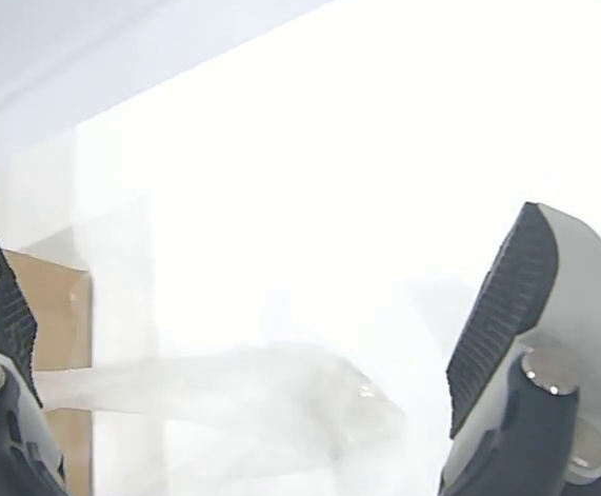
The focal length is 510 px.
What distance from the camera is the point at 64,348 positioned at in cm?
31.0

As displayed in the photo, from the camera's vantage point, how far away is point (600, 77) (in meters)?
0.23

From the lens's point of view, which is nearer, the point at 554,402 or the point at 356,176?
the point at 554,402

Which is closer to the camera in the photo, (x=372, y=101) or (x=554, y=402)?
(x=554, y=402)

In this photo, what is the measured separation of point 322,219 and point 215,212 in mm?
73

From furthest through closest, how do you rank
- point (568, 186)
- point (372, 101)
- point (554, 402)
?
point (372, 101)
point (568, 186)
point (554, 402)

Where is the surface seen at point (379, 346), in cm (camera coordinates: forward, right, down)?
(24.6, 3.5, 4.8)

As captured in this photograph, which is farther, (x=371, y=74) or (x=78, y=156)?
(x=78, y=156)

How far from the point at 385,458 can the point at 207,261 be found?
14.1cm

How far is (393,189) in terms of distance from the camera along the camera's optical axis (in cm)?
26.2

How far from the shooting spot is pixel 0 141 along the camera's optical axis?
153.8 centimetres

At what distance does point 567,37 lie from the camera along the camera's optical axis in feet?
0.78

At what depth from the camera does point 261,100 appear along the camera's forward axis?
0.32 m

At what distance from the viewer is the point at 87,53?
145.4cm

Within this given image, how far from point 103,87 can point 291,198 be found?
4.215ft

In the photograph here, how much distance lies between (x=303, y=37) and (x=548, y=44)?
144mm

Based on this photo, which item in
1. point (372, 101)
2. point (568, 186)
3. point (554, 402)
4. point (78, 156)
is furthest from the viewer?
point (78, 156)

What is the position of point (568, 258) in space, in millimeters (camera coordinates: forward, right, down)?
(85, 43, 2)

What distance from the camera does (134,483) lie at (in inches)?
11.34

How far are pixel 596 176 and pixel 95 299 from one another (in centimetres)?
29.6

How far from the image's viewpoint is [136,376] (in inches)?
12.03

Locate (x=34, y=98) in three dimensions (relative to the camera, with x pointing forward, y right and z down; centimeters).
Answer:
(151.5, -84.6, -45.2)

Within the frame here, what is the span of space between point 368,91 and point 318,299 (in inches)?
4.66
